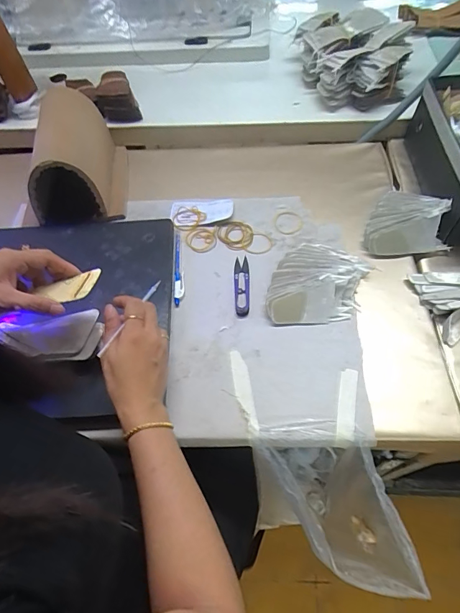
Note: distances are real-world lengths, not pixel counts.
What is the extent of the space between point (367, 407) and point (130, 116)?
0.621 metres

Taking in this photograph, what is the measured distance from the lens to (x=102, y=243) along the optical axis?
22.96 inches

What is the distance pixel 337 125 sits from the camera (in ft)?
2.305

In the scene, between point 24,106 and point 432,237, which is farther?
point 24,106

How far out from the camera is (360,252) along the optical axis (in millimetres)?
585

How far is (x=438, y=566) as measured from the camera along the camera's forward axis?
3.174ft

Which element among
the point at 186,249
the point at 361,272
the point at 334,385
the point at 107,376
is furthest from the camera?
the point at 186,249

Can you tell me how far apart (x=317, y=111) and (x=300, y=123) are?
1.52 inches

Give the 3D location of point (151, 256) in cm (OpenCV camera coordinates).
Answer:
(-11.4, -7.3, 57.4)

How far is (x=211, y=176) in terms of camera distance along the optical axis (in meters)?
0.702

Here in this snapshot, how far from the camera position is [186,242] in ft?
2.005

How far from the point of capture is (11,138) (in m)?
0.751

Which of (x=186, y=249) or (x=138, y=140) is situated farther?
(x=138, y=140)

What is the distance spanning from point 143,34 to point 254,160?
0.402 metres

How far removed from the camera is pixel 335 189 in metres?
0.650

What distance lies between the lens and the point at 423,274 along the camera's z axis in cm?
53.7

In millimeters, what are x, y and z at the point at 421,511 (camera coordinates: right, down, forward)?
(498, 533, 1025)

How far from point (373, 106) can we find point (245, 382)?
54.5 centimetres

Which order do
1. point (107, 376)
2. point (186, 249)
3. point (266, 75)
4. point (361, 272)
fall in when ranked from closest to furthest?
point (107, 376) < point (361, 272) < point (186, 249) < point (266, 75)

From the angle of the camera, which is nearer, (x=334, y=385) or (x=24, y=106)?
(x=334, y=385)

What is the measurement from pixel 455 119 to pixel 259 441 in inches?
21.70

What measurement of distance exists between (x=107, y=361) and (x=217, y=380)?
0.139 m

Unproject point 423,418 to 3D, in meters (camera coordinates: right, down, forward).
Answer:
(0.219, 0.127, 0.447)
